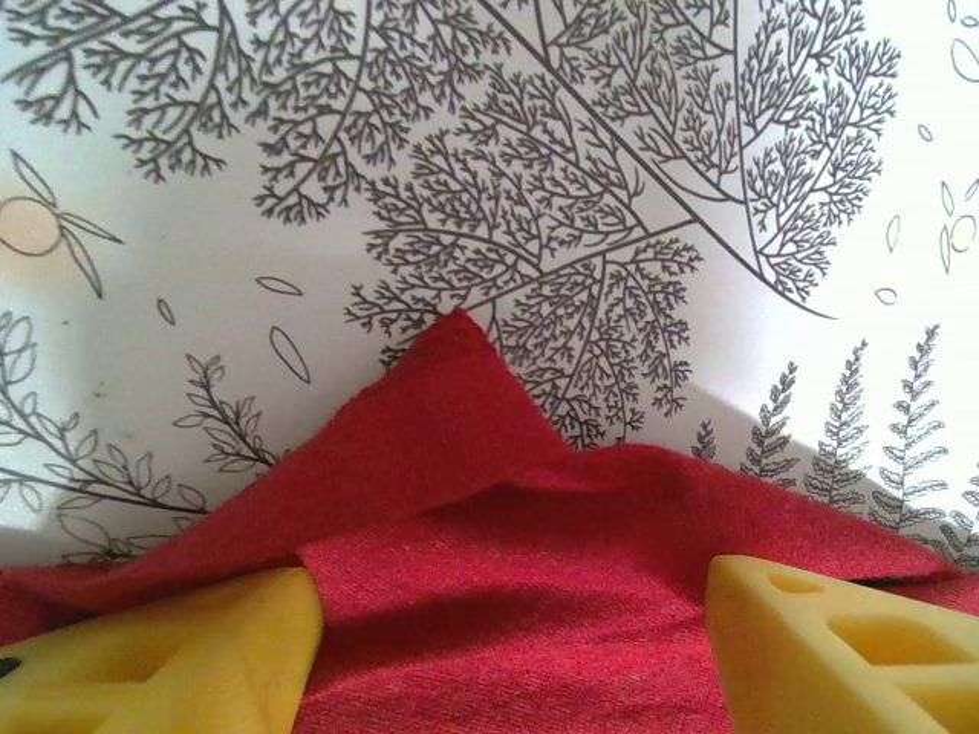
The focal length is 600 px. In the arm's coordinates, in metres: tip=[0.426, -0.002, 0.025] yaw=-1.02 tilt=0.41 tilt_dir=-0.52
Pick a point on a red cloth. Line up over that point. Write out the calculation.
Red cloth: at (511, 580)
Going straight down, the gripper lands at: (495, 569)
Gap right in the image ≈ 0.003 m
Gap up in the image ≈ -0.003 m
Image right, in the arm's axes = (cos(yaw), sin(yaw)) = (cos(-1.02), sin(-1.02)) = (0.523, -0.852)
Image up, in the arm's axes = (-sin(yaw), cos(yaw)) = (0.852, 0.523)
Move = gap right × image right + gap up × image up = 0.003 × (0.523, -0.852) + (-0.003) × (0.852, 0.523) = (-0.001, -0.004) m
New position = tip + move = (0.426, -0.002) + (-0.001, -0.004) = (0.425, -0.006) m
Distance to move = √((-0.001)² + (-0.004)²) = 0.004 m
Lined up before the move (within 0.02 m)? 0.004 < 0.02, so yes
